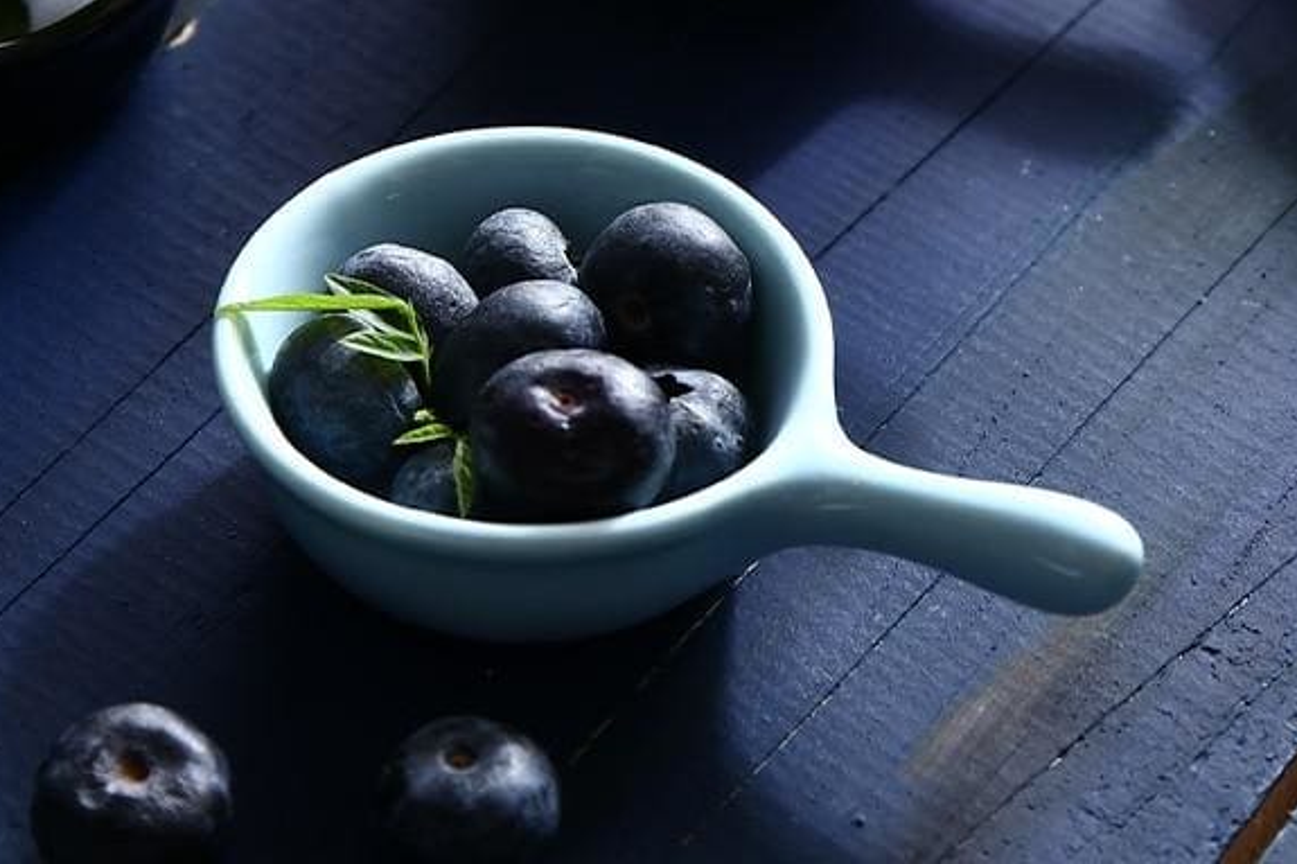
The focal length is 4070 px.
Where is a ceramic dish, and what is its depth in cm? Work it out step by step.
Pixel: (662, 535)
Opposite edges: (222, 292), (1128, 583)
Size in the image = √((1128 - 222)² + (583 - 292)²) = 952 px
Actual size ≈ 10.7 cm
Distance = focal length · actual size / size in the image = 4070 · 10.7 / 952 = 45.7 cm
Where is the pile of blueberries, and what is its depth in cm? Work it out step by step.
Pixel: (533, 368)
Opposite edges: (276, 409), (745, 337)
Size in the image = √((745 - 276)² + (409 - 337)²) = 474 px
Actual size ≈ 5.4 cm
Distance = focal length · actual size / size in the image = 4070 · 5.4 / 474 = 46.4 cm
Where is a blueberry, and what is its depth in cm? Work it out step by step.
Pixel: (569, 436)
Opposite edges: (470, 441), (668, 432)
Size in the image = √((668 - 470)² + (441 - 432)²) = 198 px
Actual size ≈ 2.2 cm
Distance = focal length · actual size / size in the image = 4070 · 2.2 / 198 = 45.2 cm
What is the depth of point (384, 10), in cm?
55.4
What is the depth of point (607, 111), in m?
0.54
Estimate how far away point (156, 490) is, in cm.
49.3
